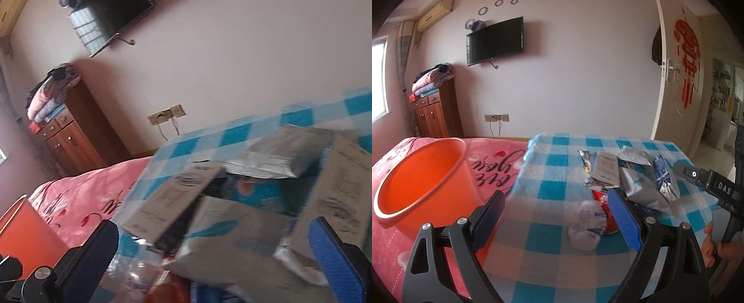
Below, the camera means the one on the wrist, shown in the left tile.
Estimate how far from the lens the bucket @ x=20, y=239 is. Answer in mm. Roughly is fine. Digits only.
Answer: 278
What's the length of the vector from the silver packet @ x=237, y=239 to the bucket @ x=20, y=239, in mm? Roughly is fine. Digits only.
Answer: 317
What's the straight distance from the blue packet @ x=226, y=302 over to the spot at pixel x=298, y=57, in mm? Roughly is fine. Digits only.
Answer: 1330
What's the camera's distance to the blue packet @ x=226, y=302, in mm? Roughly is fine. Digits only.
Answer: 158
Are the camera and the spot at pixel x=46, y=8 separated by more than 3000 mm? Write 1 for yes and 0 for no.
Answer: 0
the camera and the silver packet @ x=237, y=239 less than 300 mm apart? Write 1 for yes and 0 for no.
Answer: 1
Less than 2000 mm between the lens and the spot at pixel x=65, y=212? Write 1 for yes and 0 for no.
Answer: 1
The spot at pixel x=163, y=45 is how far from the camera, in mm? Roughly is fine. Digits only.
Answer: 1476
